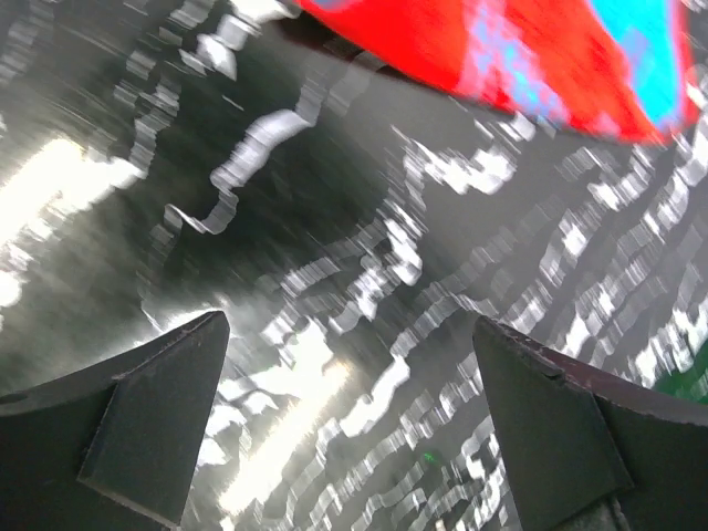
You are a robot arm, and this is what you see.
**Can you see whether the spot at (110, 341) or the spot at (298, 314) is farther from the camera?
A. the spot at (110, 341)
B. the spot at (298, 314)**
B

**Would you say the spot at (538, 141) is behind the spot at (184, 497), depth-wise, from the camera's view?
A. No
B. Yes**
B

**Depth reading at the spot at (358, 389)?
A. 47.7 cm
B. 93.7 cm
C. 24.3 cm**
C

**what is distance between the spot at (538, 141) and the spot at (184, 497)
A. 25.1 cm
B. 43.8 cm
C. 76.6 cm**
A

**distance from camera to the spot at (499, 326)?
A. 12.8 cm
B. 2.8 cm
C. 6.0 cm
D. 1.3 cm**
A

**camera to the spot at (226, 219) distance pls
A. 19.2 cm
B. 70.4 cm
C. 10.0 cm
D. 36.8 cm**
A

